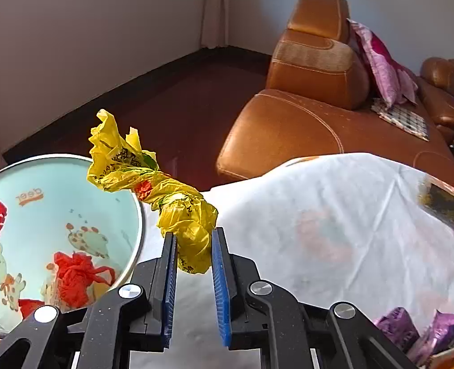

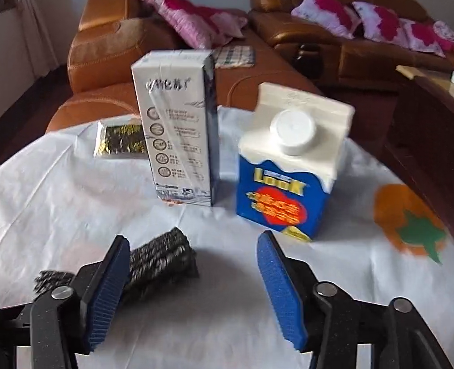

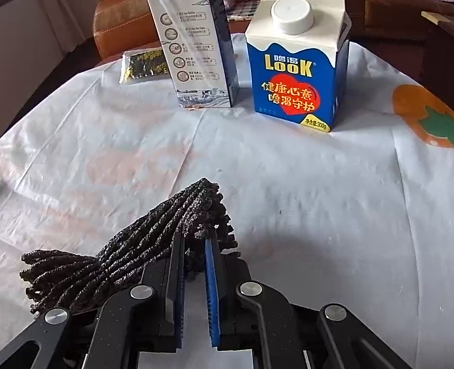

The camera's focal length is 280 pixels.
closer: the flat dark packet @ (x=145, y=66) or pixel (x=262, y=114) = pixel (x=262, y=114)
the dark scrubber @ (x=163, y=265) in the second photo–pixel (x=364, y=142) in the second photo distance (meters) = 1.47
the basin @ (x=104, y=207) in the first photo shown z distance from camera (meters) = 0.31
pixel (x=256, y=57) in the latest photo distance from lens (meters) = 0.20
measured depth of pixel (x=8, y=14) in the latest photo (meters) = 1.24
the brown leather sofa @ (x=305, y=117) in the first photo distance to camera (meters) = 0.90
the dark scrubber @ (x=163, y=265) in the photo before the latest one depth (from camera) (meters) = 0.17
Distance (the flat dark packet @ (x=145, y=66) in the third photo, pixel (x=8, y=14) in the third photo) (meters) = 2.05
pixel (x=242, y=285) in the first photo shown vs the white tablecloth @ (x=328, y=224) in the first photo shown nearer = pixel (x=242, y=285) in the first photo shown
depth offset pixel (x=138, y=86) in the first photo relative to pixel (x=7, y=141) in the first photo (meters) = 0.77
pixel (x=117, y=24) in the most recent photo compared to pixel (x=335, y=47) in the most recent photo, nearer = pixel (x=335, y=47) in the most recent photo
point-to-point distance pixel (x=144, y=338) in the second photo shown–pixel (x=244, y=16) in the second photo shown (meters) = 2.30
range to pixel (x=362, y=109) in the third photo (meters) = 0.22
